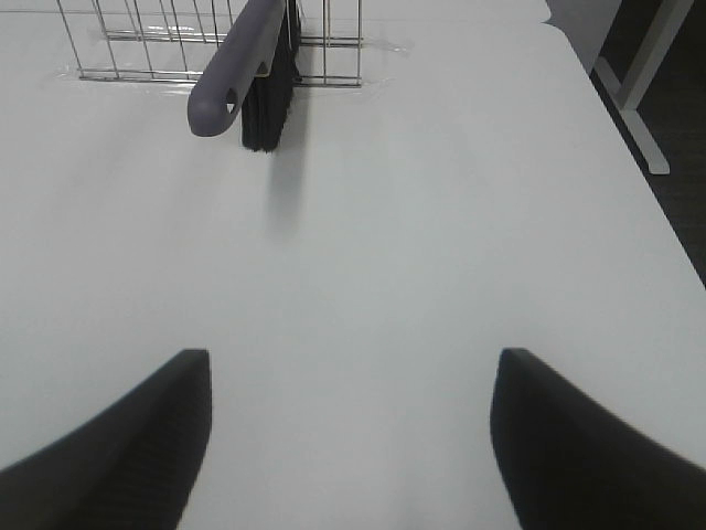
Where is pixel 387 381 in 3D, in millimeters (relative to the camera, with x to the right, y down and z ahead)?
(23, 92, 375)

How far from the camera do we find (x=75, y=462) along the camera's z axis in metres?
0.074

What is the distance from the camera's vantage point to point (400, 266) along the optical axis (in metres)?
0.441

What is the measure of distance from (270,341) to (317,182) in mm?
168

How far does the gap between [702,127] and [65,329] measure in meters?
1.786

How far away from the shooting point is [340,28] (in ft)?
2.229

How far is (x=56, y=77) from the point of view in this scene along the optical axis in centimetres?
59.1

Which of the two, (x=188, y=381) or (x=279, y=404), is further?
(x=279, y=404)

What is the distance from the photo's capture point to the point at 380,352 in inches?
15.33

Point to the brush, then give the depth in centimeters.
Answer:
(248, 78), 39.2 centimeters

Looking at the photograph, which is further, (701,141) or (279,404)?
(701,141)

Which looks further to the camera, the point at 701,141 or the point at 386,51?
the point at 701,141

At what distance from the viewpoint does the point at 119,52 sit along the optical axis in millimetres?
627

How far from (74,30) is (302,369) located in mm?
524

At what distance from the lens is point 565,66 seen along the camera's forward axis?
64.2cm

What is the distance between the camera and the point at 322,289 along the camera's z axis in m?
0.423

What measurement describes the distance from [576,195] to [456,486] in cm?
28.9

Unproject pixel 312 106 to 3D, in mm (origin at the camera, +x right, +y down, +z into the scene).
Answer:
(-42, -145, 577)

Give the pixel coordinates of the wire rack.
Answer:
(132, 44)
